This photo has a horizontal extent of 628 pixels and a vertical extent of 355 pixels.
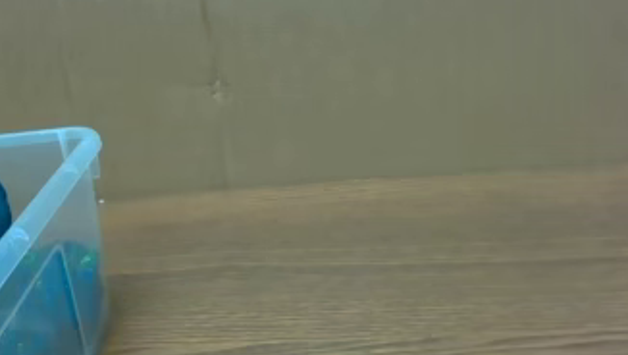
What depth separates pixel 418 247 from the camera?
50.8cm

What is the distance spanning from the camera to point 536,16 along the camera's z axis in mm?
592

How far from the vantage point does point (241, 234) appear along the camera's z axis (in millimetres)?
549

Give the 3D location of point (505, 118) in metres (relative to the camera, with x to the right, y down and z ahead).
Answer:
(0.180, -0.055, 0.624)

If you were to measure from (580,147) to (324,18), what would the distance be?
0.908ft

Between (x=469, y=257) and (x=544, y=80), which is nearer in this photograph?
(x=469, y=257)

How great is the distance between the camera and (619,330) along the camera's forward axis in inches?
15.83

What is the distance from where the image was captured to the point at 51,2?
0.578 m

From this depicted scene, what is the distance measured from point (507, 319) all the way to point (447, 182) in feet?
0.724

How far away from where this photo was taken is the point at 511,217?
546mm

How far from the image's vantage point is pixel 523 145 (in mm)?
634

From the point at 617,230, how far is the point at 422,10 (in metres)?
0.248

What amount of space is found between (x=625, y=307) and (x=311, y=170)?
0.311 meters

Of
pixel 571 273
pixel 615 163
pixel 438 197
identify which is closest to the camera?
pixel 571 273

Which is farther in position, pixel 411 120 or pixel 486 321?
pixel 411 120

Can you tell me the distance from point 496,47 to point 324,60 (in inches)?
6.15

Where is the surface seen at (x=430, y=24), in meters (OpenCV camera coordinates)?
(0.104, -0.139, 0.593)

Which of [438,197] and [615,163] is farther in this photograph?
[615,163]

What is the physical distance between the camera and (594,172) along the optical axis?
2.019ft

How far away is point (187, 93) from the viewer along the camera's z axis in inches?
24.06

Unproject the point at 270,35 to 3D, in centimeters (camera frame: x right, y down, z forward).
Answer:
(-4.2, -13.2, 59.3)

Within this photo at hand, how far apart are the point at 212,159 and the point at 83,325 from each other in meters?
0.281

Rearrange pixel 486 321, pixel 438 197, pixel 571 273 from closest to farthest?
pixel 486 321 → pixel 571 273 → pixel 438 197
